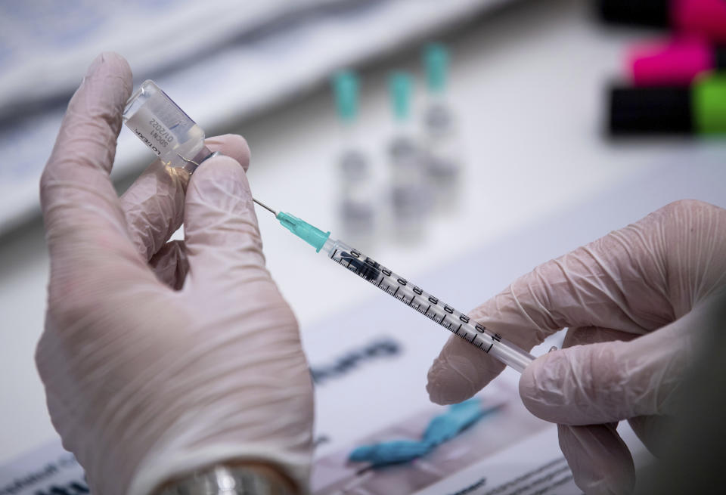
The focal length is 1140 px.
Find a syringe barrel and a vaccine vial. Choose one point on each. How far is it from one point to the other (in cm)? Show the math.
Syringe barrel: at (427, 304), depth ≈ 34.4 cm
Vaccine vial: at (165, 128), depth ≈ 31.9 cm
Difference across the image ≈ 9.0 cm
Depth difference = 34.4 − 31.9 = 2.5 cm
Straight-line distance = √(difference across the image² + depth difference²) = √(9.0² + 2.5²) = 9.3 cm
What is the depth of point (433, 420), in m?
0.375
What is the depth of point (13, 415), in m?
0.389
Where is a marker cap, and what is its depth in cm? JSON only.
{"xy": [650, 110], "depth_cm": 49.8}
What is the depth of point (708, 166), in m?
0.479
